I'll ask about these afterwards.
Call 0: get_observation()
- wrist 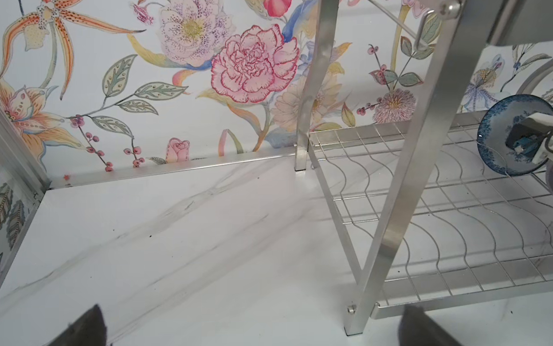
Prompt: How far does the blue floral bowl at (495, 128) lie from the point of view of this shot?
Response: Maybe 21.1 inches.

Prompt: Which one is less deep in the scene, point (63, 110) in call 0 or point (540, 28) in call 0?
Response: That's point (540, 28) in call 0.

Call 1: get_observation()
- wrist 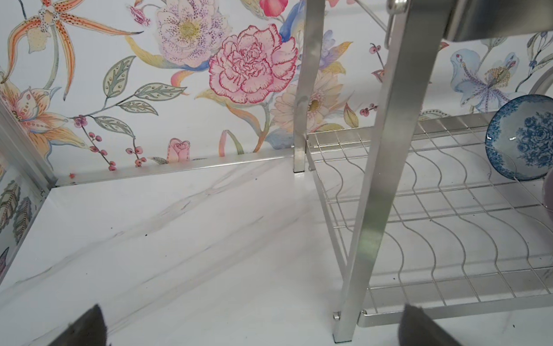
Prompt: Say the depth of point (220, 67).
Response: That's 19.7 inches.

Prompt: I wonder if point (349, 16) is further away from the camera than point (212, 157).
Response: nope

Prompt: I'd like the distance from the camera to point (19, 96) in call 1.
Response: Point (19, 96) in call 1 sits about 18.6 inches away.

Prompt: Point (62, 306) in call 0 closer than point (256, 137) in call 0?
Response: yep

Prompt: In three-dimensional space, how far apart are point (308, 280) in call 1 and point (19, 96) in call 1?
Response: About 21.6 inches, straight-line.

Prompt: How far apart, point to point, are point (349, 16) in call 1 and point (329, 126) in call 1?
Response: About 8.0 inches apart.

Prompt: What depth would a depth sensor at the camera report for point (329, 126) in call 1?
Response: That's 24.6 inches.

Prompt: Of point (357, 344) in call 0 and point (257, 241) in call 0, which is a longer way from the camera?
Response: Point (257, 241) in call 0 is the more distant one.

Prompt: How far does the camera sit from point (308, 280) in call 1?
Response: About 16.5 inches.

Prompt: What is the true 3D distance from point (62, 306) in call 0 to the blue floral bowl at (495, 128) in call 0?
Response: 28.3 inches or so.

